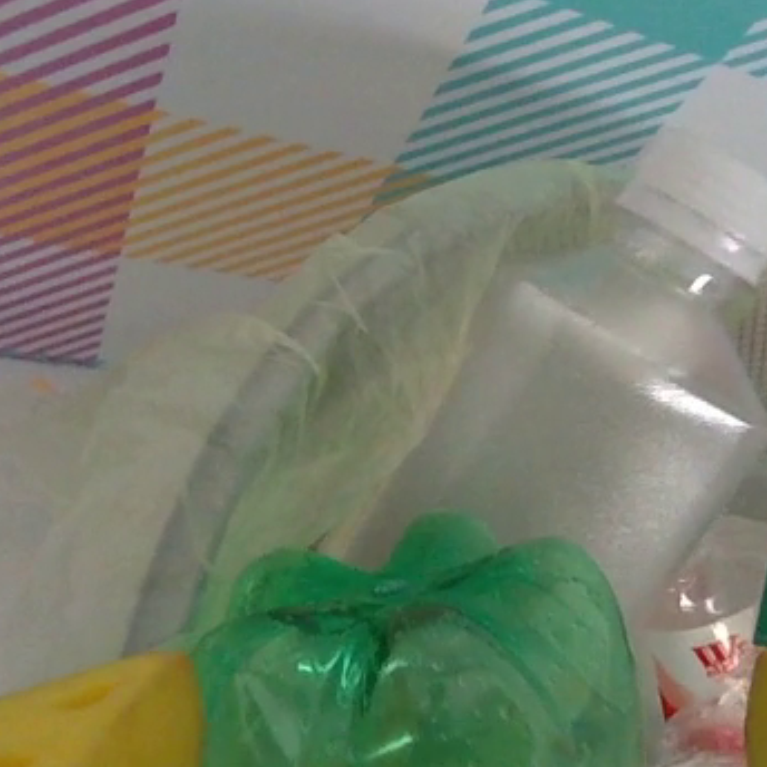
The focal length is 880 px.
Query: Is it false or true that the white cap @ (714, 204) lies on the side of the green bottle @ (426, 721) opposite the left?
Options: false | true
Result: true
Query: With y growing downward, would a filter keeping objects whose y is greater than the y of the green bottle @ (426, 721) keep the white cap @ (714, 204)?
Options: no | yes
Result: no
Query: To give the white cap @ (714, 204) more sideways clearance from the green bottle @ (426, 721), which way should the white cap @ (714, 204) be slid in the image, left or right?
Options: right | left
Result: right
